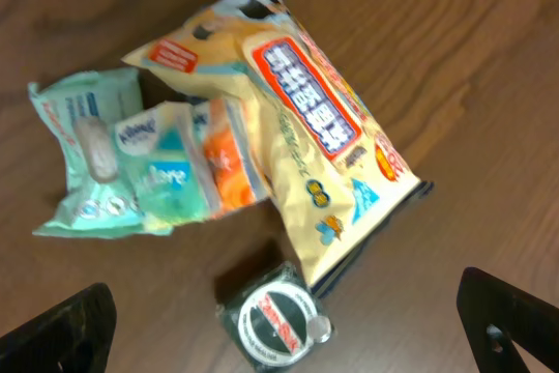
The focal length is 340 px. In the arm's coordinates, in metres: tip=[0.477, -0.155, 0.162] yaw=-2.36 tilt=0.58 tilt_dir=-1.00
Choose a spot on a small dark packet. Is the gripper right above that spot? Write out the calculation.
Small dark packet: pixel (274, 320)
Where the gripper would land: (247, 259)
Gap right in the picture: about 0.019 m
Gap up in the picture: about -0.042 m
Picture right, in the arm's axes = (cos(yaw), sin(yaw)) = (cos(-2.36), sin(-2.36)) = (-0.710, -0.704)
Picture up, in the arm's axes = (-sin(yaw), cos(yaw)) = (0.704, -0.710)
Move = gap right * picture right + gap up * picture up = 0.019 * (-0.710, -0.704) + (-0.042) * (0.704, -0.710) = (-0.043, 0.016) m
Target = tip + move = (0.477, -0.155) + (-0.043, 0.016) = (0.434, -0.139) m
Distance to move = sqrt((-0.043)^2 + 0.016^2) = 0.046 m
Lined up (within 0.02 m)? 0.046 >= 0.02, so no
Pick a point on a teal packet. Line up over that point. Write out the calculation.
Teal packet: pixel (164, 165)
Where the gripper would land: (247, 259)
Gap right in the picture: about -0.055 m
Gap up in the picture: about 0.061 m
Picture right, in the arm's axes = (cos(yaw), sin(yaw)) = (cos(-2.36), sin(-2.36)) = (-0.710, -0.704)
Picture up, in the arm's axes = (-sin(yaw), cos(yaw)) = (0.704, -0.710)
Move = gap right * picture right + gap up * picture up = -0.055 * (-0.710, -0.704) + 0.061 * (0.704, -0.710) = (0.082, -0.005) m
Target = tip + move = (0.477, -0.155) + (0.082, -0.005) = (0.559, -0.160) m
Distance to move = sqrt(0.082^2 + (-0.005)^2) = 0.082 m
Lined up to begin with (within 0.02 m)? 0.082 >= 0.02, so no
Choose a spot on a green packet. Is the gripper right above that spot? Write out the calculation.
Green packet: pixel (92, 98)
Where the gripper would land: (247, 259)
Gap right in the picture: about -0.109 m
Gap up in the picture: about 0.109 m
Picture right, in the arm's axes = (cos(yaw), sin(yaw)) = (cos(-2.36), sin(-2.36)) = (-0.710, -0.704)
Picture up, in the arm's axes = (-sin(yaw), cos(yaw)) = (0.704, -0.710)
Move = gap right * picture right + gap up * picture up = -0.109 * (-0.710, -0.704) + 0.109 * (0.704, -0.710) = (0.154, -0.001) m
Target = tip + move = (0.477, -0.155) + (0.154, -0.001) = (0.631, -0.156) m
Distance to move = sqrt(0.154^2 + (-0.001)^2) = 0.154 m
Lined up (within 0.02 m)? 0.154 >= 0.02, so no
